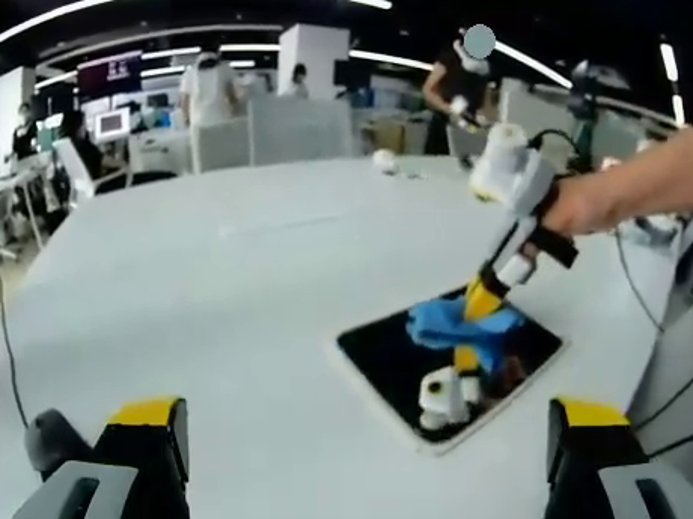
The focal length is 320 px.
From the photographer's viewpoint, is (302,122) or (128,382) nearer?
(128,382)

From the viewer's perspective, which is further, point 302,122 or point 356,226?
point 302,122

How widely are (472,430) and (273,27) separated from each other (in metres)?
6.018

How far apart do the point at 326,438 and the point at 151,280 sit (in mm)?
349

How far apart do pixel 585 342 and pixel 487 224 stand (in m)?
0.388

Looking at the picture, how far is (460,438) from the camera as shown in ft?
0.710

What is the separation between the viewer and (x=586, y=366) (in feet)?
0.903

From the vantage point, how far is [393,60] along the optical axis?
481.0 centimetres

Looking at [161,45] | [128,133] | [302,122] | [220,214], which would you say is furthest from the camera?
[161,45]

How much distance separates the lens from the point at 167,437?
74 millimetres

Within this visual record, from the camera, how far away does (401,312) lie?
0.368 metres

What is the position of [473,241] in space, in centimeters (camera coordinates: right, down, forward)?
(23.9, -3.4, 57.0)

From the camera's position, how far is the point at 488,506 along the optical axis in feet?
0.531

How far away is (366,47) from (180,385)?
19.239ft

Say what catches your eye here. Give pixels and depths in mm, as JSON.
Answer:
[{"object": "cloth", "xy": [463, 322], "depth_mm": 326}, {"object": "white round table", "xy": [220, 331], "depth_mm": 329}]

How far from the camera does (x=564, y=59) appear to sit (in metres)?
3.682

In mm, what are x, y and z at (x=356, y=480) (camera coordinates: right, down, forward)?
(5, 158, 190)

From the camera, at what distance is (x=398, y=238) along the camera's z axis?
0.563 meters
